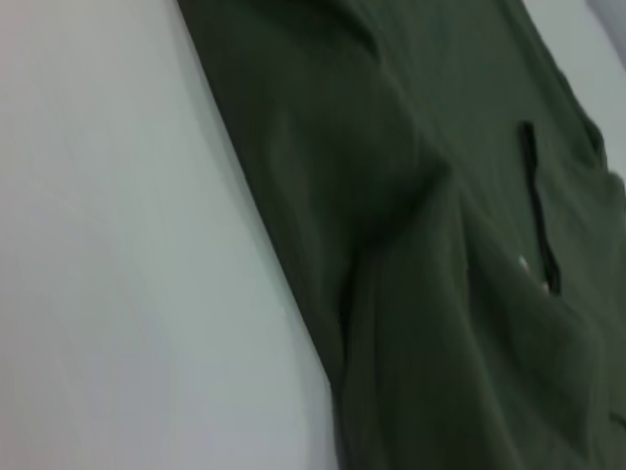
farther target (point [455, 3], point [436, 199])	point [455, 3]
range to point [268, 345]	24 cm
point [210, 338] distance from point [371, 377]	6 cm
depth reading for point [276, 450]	22 cm
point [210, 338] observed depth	22 cm
